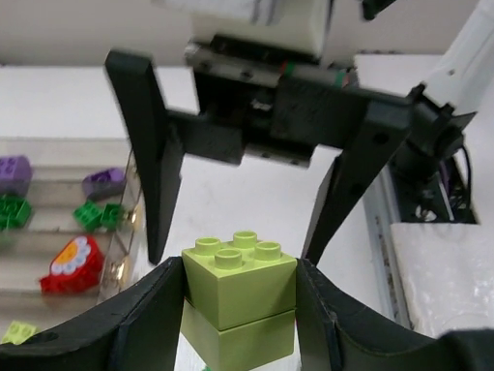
Can you estimate how wide the pale yellow-green lego at column 240, row 278 actually is? Report lengths in millimeters. Answer in a sentence. Measured across, the pale yellow-green lego at column 240, row 278 comes to 40 millimetres.
Using depth, how far is the pale yellow-green lego at column 240, row 278 from the purple brick at column 12, row 175? Report lengths in millimeters. Answer in a sentence. The distance of the pale yellow-green lego at column 240, row 278 from the purple brick at column 12, row 175 is about 541 millimetres.
Determine whether the purple brick at column 12, row 175 or the pale yellow-green lego at column 240, row 278 is closer to the camera. Answer in a sentence. Between the purple brick at column 12, row 175 and the pale yellow-green lego at column 240, row 278, the lens is nearest to the pale yellow-green lego.
